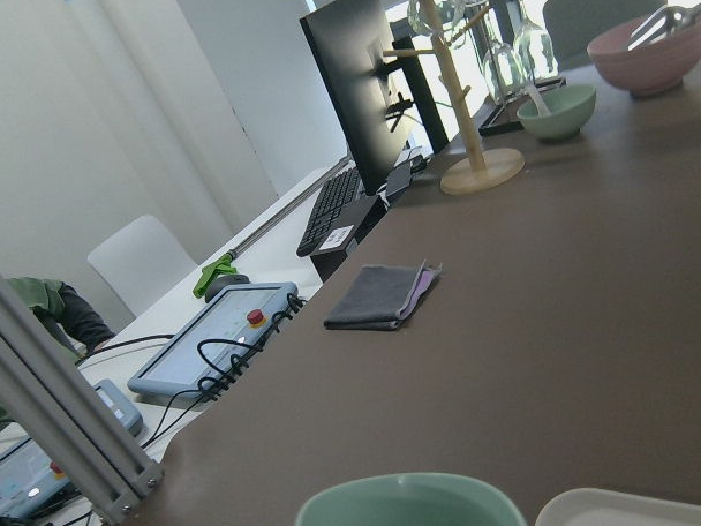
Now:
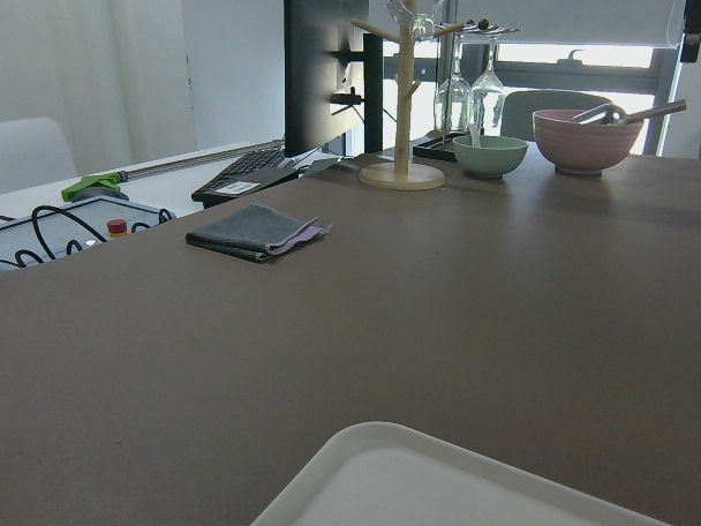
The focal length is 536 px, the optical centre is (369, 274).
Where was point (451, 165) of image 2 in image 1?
[522, 135]
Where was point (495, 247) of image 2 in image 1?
[605, 231]
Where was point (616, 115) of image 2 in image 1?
[677, 16]
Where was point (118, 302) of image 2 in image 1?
[301, 416]
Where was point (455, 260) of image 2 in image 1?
[572, 262]
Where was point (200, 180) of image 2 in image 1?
[296, 233]
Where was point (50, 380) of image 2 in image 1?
[288, 514]
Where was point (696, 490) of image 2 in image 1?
out of view
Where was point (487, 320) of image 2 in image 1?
[628, 329]
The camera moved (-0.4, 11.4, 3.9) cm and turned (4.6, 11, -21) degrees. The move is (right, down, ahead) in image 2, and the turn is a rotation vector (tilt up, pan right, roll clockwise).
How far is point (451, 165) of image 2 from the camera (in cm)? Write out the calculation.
Match in image 1: (522, 135)
Lens distortion: small
Corrected for the turn = (522, 135) rotated by (-4.6, -11, 21) degrees = (445, 226)
Parallax in y = 226 − 165 = 61 px
Pixels from centre = 226 − 274 = -48 px
Depth = (focal length × move down − pixels from centre × move ahead) ÷ parallax = (536 × 11.4 − (-48) × 3.9) ÷ 61 = (6110.4 − (-187.2)) ÷ 61 = 6297.6 ÷ 61 = 103.2 cm
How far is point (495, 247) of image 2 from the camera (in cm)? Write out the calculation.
Match in image 1: (605, 231)
Lens distortion: small
Corrected for the turn = (605, 231) rotated by (-4.6, -11, 21) degrees = (485, 339)
Parallax in y = 339 − 247 = 92 px
Pixels from centre = 339 − 274 = 65 px
Depth = (focal length × move down − pixels from centre × move ahead) ÷ parallax = (536 × 11.4 − 65 × 3.9) ÷ 92 = (6110.4 − 253.5) ÷ 92 = 5856.9 ÷ 92 = 63.7 cm
